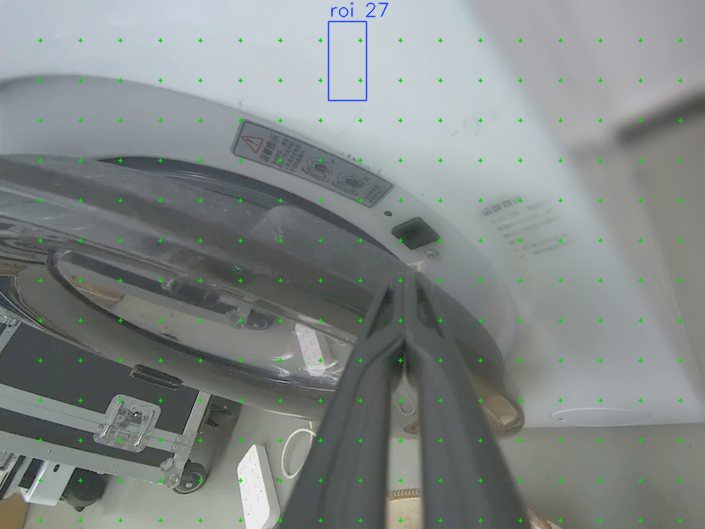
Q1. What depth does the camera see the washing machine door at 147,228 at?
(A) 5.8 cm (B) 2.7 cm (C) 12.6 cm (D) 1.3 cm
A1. (C) 12.6 cm

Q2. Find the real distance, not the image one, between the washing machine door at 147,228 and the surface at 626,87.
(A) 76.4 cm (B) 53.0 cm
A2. (A) 76.4 cm

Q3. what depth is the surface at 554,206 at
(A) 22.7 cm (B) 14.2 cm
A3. (B) 14.2 cm

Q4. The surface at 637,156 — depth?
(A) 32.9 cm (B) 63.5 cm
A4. (B) 63.5 cm

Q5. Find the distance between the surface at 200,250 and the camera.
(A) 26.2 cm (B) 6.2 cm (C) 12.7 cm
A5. (C) 12.7 cm

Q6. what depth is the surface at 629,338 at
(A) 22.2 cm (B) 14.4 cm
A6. (A) 22.2 cm

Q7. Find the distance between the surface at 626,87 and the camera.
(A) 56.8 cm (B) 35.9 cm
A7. (A) 56.8 cm

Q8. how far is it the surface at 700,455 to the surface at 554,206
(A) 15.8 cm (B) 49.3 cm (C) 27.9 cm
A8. (B) 49.3 cm

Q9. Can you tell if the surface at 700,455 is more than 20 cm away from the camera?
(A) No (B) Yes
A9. (B) Yes

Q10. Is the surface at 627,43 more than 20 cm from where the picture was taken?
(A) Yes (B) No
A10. (A) Yes

